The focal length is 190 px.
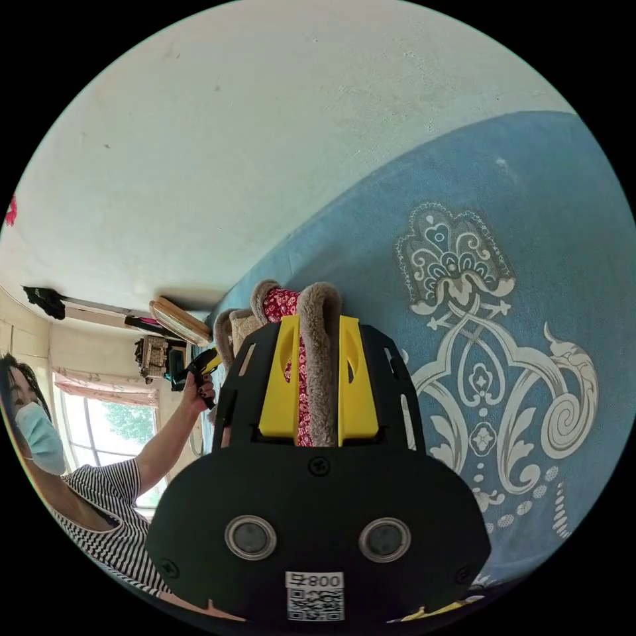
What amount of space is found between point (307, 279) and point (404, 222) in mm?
194

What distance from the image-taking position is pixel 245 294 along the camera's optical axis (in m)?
0.575

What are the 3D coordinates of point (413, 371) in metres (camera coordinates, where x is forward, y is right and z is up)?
(0.189, 0.103, -0.053)

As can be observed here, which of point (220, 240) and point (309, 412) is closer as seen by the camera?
point (309, 412)

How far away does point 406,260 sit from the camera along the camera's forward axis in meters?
0.211

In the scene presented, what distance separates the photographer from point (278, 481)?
4.0cm

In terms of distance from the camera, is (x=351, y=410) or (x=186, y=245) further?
(x=186, y=245)

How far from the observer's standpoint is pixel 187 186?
25.2 cm

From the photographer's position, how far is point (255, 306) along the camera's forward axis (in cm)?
31.5

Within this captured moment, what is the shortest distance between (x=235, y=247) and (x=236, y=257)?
5.6cm

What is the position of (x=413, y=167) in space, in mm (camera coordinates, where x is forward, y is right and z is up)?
(206, 143, 239)

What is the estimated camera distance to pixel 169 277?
58.5 centimetres

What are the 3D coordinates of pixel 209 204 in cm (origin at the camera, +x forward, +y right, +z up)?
(31.3, -24.3, 25.7)

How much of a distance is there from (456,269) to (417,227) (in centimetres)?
7.7

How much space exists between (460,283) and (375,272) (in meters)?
0.111

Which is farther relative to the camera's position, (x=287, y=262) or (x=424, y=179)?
(x=287, y=262)

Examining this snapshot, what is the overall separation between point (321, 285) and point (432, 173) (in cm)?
23.3

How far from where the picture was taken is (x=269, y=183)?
29.3cm

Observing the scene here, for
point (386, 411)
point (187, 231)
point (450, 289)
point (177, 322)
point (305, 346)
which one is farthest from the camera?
point (177, 322)

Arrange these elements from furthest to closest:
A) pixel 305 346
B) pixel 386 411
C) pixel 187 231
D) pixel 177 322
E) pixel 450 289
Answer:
pixel 177 322 → pixel 187 231 → pixel 305 346 → pixel 450 289 → pixel 386 411

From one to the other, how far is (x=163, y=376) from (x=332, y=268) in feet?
9.592

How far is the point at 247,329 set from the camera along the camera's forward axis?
1.350ft

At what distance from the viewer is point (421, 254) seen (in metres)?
0.197
